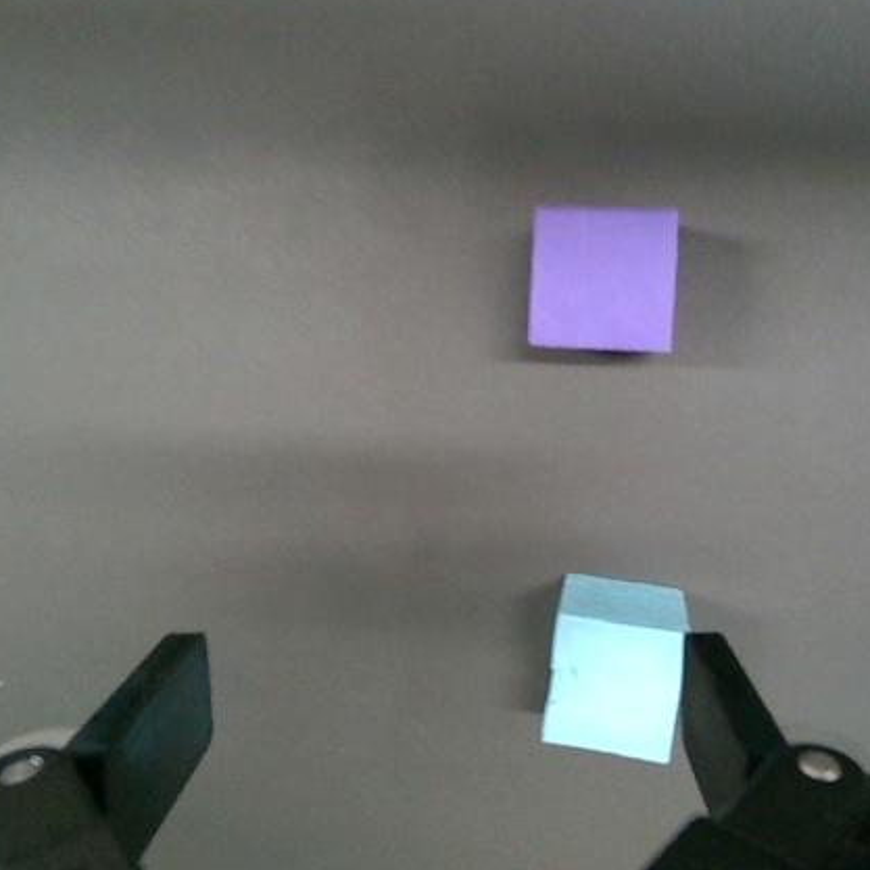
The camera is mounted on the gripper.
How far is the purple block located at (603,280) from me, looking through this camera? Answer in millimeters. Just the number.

341

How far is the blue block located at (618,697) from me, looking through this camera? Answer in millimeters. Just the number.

358

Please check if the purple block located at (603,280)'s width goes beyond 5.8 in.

No

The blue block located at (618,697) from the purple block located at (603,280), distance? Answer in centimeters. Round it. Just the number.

18

